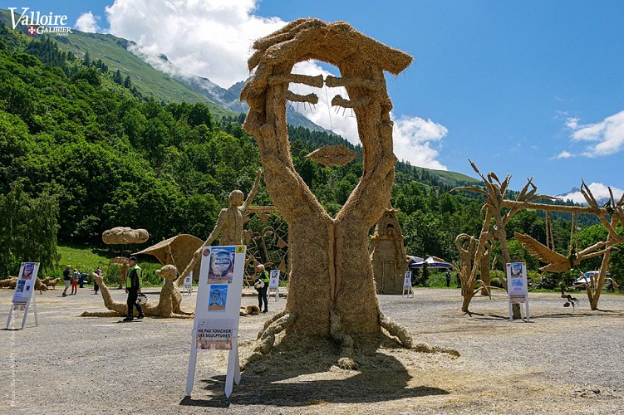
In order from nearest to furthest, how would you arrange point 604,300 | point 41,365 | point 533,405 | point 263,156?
point 533,405, point 41,365, point 263,156, point 604,300

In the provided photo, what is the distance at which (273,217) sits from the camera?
48.0 metres

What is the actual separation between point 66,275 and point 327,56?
65.3 ft

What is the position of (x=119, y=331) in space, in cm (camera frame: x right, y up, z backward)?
(-396, -255, -1080)

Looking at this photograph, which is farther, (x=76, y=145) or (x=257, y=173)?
(x=76, y=145)

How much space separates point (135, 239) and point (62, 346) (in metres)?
16.0

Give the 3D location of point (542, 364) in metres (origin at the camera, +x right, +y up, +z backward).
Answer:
(3.12, -2.14, -7.12)

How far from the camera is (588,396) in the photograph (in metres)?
5.24

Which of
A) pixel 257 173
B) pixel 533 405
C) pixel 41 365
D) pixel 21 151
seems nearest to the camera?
pixel 533 405

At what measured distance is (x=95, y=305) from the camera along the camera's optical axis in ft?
61.7

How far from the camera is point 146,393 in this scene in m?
5.52

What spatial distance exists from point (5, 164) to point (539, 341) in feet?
197

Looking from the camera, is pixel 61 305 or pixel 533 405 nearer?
pixel 533 405

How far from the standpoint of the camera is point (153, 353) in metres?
8.23

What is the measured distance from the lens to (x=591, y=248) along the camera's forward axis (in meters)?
15.7

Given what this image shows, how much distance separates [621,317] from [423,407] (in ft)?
39.6

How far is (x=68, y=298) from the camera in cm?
2283

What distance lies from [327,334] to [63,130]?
74258 millimetres

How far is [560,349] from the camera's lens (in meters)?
8.54

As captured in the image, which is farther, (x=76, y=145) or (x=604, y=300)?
(x=76, y=145)

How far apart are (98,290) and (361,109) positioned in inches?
983

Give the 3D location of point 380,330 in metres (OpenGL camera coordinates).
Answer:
(1.09, -1.96, -8.32)

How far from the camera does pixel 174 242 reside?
29500 millimetres
